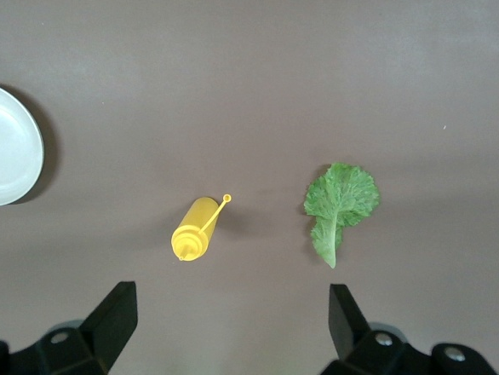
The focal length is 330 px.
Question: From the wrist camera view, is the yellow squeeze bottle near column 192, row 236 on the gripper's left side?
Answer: yes

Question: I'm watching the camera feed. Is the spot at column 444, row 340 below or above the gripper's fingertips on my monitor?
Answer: below

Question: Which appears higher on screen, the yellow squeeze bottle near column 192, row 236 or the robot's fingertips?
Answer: the yellow squeeze bottle near column 192, row 236

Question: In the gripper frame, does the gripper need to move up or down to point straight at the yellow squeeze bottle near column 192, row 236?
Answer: down

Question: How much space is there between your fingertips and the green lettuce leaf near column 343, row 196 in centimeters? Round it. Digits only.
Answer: 40

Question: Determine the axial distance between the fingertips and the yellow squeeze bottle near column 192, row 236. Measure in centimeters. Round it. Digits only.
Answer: 25

